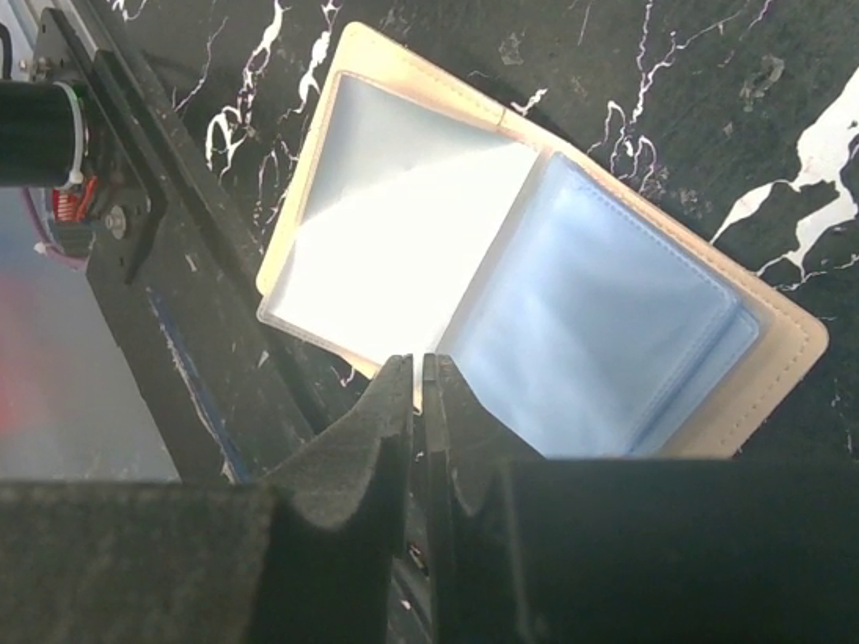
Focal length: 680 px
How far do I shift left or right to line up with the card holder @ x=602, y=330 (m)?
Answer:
0.055 metres right.
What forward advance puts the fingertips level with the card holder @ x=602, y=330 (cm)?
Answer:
Approximately 2.2 centimetres.
